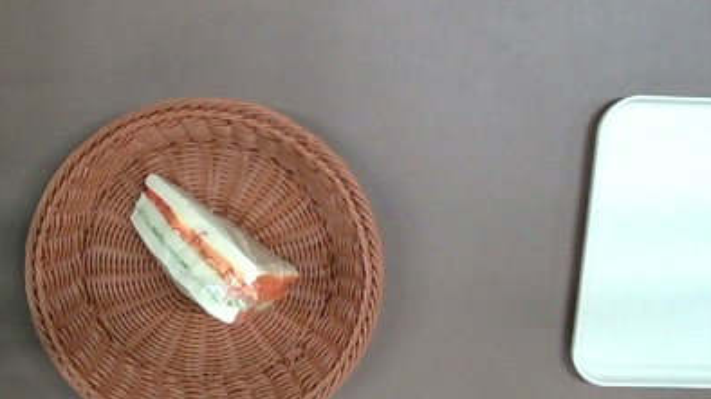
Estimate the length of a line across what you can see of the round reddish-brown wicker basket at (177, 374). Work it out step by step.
Real size: about 29.1 cm
Opposite edges: (26, 271), (381, 271)
Size in pixels = 381 - 26 = 355 px
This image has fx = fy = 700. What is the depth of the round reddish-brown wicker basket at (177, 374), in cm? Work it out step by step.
Depth = focal length * real size / size in pixels = 700 * 29.1 / 355 = 57.4 cm
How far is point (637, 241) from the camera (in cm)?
62.8
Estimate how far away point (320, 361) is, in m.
0.605
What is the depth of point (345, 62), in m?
0.601
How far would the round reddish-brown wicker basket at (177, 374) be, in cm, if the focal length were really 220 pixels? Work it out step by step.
Depth = focal length * real size / size in pixels = 220 * 29.1 / 355 = 18.0 cm
